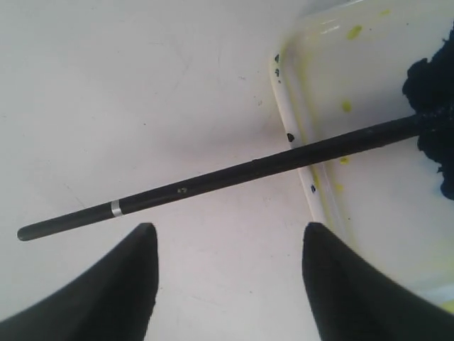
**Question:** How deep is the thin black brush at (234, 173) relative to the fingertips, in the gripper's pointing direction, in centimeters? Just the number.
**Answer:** 8.2

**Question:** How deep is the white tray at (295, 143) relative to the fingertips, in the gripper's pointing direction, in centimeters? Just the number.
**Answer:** 10.1

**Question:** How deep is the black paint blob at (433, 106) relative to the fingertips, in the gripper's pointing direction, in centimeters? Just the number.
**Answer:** 11.4

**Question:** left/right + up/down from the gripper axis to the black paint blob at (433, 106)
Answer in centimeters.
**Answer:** right by 12.6 and up by 2.3

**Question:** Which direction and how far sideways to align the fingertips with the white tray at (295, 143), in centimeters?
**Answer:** right by 4.1

